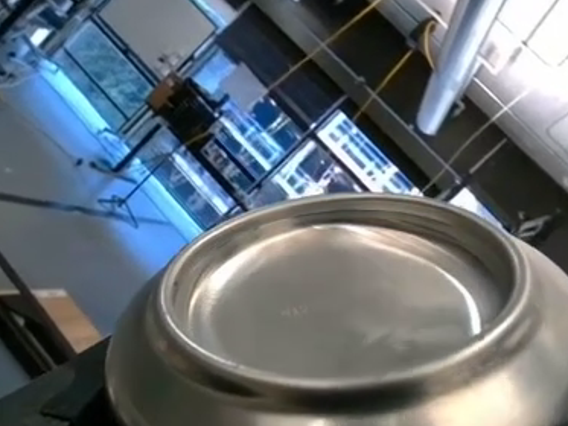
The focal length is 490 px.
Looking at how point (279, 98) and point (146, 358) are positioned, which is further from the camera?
point (279, 98)

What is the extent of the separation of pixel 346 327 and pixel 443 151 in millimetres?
3520

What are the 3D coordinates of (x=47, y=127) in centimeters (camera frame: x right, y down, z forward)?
(-177.1, -64.2, 376.5)

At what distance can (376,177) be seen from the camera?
3386 millimetres

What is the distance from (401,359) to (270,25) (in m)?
3.751

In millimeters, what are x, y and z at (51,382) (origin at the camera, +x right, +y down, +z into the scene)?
(-33, 24, 69)

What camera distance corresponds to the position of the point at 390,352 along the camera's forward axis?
6.7cm

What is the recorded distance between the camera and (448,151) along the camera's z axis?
3.385 metres

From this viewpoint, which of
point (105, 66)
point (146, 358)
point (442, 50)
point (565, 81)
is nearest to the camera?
point (146, 358)

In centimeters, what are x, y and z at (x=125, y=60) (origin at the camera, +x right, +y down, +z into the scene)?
(-116.5, -112.3, 371.7)

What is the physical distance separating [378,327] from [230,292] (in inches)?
0.98

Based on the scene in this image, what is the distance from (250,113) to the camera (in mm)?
3546

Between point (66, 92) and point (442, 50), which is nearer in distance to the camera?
point (442, 50)

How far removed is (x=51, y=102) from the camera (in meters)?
3.781

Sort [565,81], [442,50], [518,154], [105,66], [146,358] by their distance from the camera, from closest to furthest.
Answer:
1. [146,358]
2. [442,50]
3. [565,81]
4. [518,154]
5. [105,66]

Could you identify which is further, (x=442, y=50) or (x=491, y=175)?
(x=491, y=175)

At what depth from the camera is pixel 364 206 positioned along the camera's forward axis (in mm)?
95

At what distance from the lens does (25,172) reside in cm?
310.0

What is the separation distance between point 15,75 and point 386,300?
13.745ft

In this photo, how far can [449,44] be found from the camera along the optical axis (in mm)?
2192

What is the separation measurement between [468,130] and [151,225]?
2364 millimetres

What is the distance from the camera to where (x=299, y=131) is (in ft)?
11.464

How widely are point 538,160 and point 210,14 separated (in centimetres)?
249.6
